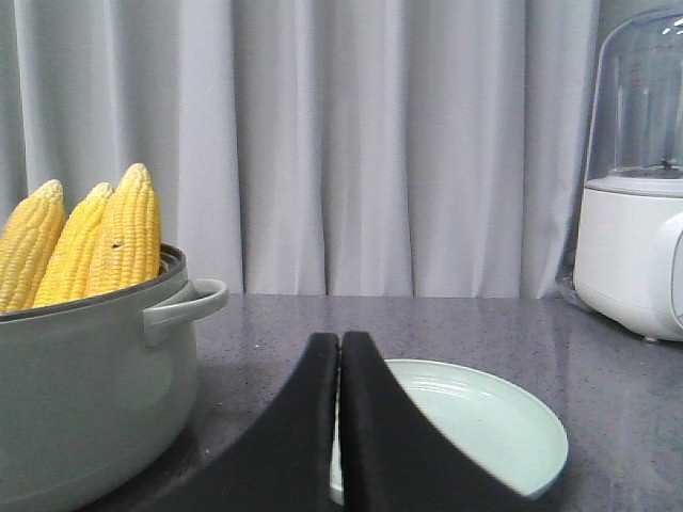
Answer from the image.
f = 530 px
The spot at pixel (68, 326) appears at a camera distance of 29 cm.
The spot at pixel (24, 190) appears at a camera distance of 81 cm.
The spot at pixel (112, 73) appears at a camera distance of 73 cm.
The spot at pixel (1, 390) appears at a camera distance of 27 cm.
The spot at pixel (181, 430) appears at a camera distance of 38 cm.
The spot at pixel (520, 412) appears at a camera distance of 39 cm.
